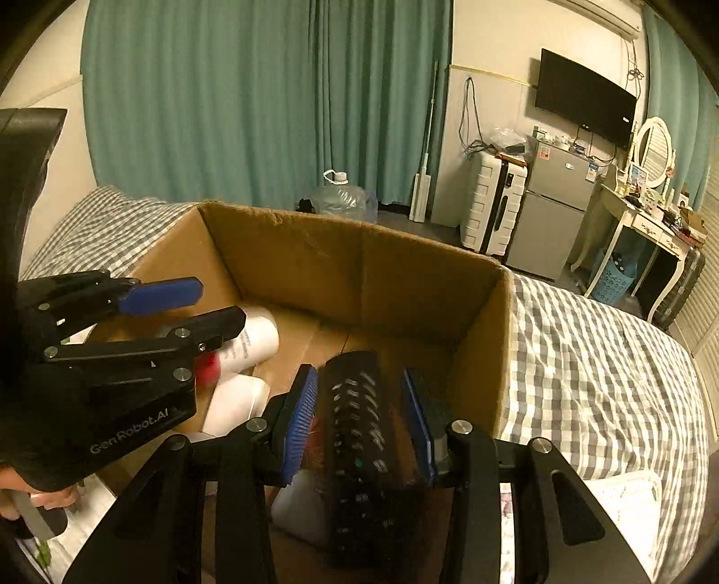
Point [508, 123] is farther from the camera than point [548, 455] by 1.2 m.
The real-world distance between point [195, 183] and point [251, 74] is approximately 0.7 m.
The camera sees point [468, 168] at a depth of 1.6 m.
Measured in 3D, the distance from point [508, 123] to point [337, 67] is 1.2 m.
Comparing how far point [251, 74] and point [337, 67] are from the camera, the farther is point [337, 67].
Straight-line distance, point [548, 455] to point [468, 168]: 1.9 m.
